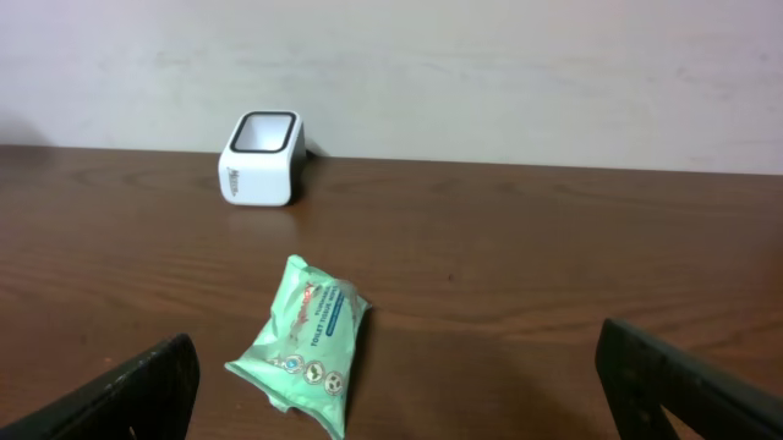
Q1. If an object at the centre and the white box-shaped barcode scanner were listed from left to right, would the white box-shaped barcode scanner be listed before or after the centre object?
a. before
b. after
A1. a

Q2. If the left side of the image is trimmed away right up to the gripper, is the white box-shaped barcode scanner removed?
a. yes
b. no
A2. a

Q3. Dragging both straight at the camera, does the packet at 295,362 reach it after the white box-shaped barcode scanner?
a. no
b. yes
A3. a

